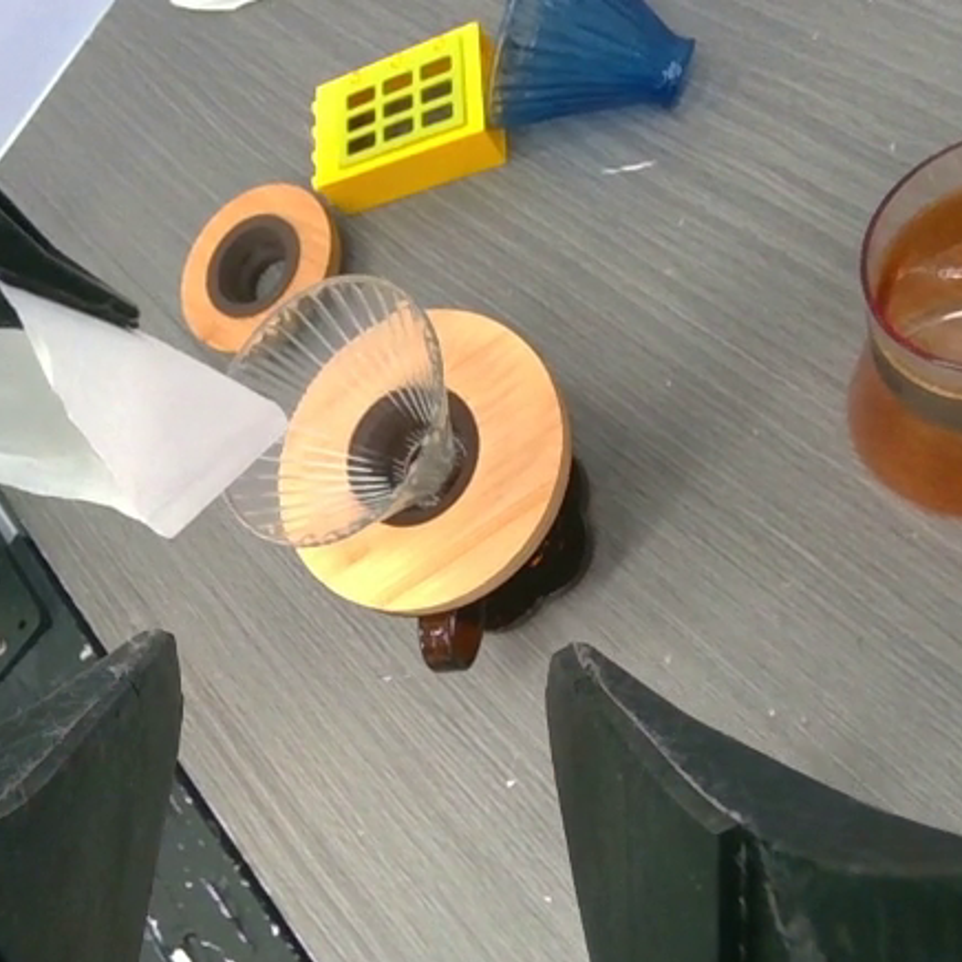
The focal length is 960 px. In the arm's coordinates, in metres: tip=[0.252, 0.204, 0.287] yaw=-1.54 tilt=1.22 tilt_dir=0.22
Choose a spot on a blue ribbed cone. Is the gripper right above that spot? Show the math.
Blue ribbed cone: at (590, 56)
Where the gripper would land: (685, 767)
Error right in the picture ≈ -0.002 m
Error up in the picture ≈ 0.310 m
Picture right, in the arm's axes = (cos(yaw), sin(yaw)) = (cos(-1.54), sin(-1.54)) = (0.031, -1.000)
Picture up, in the arm's axes = (-sin(yaw), cos(yaw)) = (1.000, 0.031)
Move = error right × picture right + error up × picture up = -0.002 × (0.031, -1.000) + 0.310 × (1.000, 0.031) = (0.310, 0.012) m
New position = tip + move = (0.252, 0.204) + (0.310, 0.012) = (0.562, 0.216) m
Length of the move = √(0.310² + 0.012²) = 0.310 m
Lined up (within 0.02 m)? 0.310 ≥ 0.02, so no
